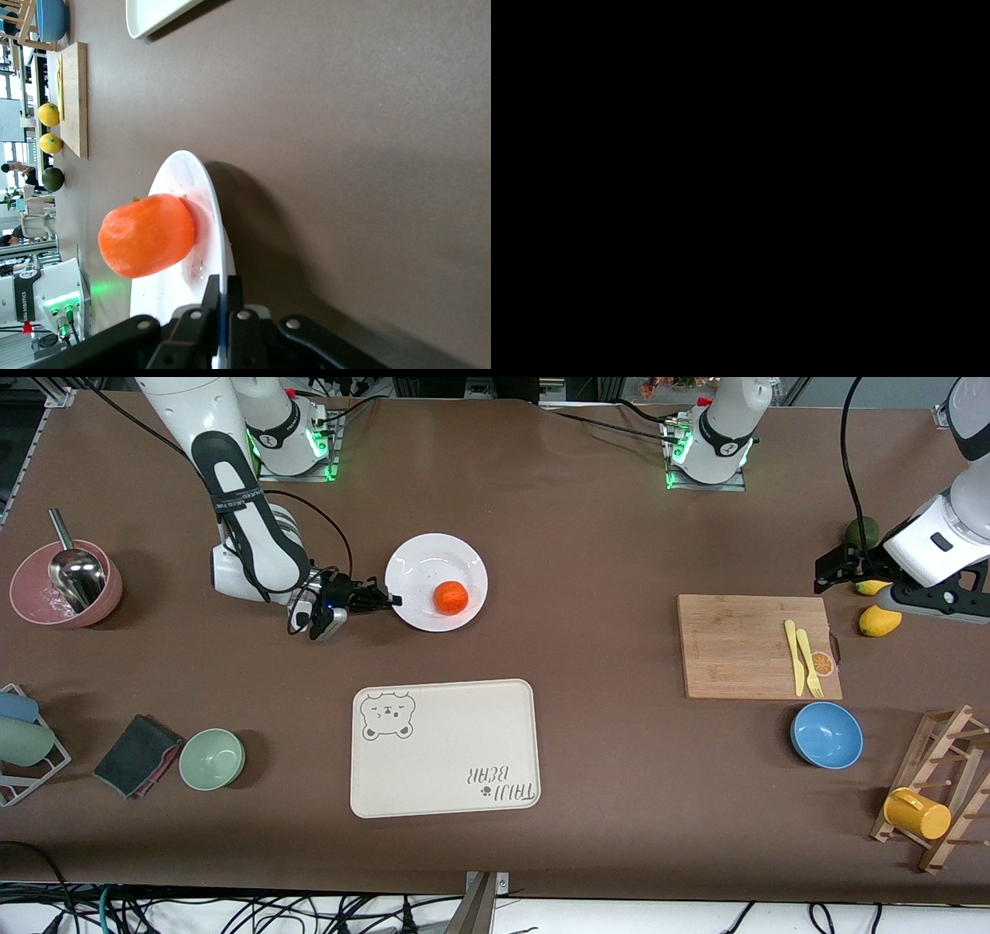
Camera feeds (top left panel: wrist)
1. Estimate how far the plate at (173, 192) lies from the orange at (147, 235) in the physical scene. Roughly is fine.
5 cm.
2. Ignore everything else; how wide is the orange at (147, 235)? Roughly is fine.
7 cm.
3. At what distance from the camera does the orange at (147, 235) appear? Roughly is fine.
21 cm.
